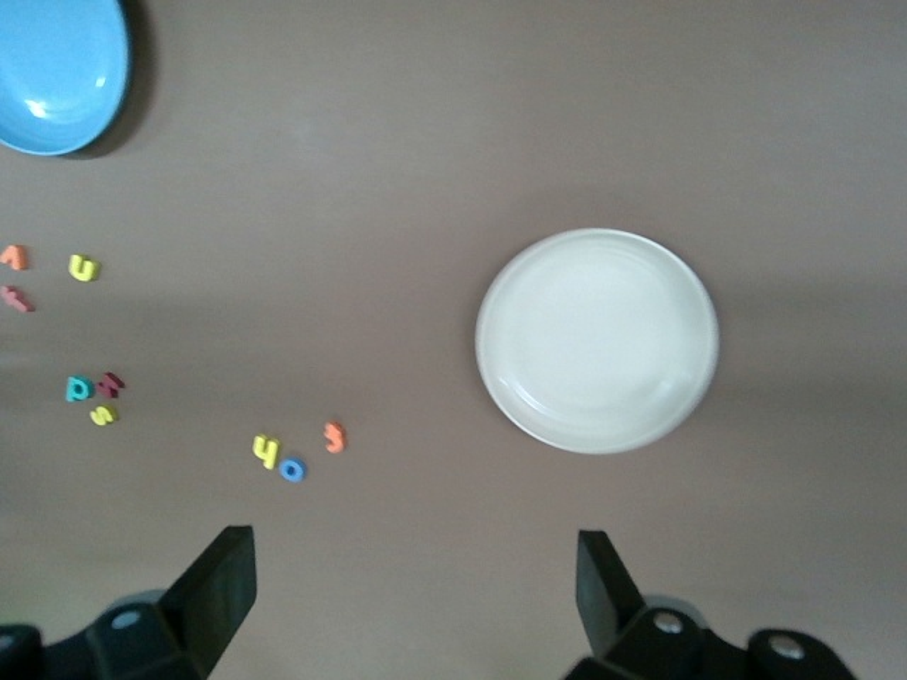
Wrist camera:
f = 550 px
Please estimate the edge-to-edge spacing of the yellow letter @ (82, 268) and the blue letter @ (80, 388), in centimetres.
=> Roughly 11.1 cm
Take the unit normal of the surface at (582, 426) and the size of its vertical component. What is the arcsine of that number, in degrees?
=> Roughly 70 deg
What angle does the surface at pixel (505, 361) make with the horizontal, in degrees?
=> Roughly 23 deg
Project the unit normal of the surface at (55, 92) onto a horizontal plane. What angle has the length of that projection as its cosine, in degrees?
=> Roughly 90 deg
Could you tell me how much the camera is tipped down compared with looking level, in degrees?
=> Roughly 72 deg
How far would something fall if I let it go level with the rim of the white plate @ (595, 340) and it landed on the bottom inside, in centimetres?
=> Roughly 1.6 cm
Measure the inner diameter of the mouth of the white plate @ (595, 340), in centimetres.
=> Roughly 19.0 cm
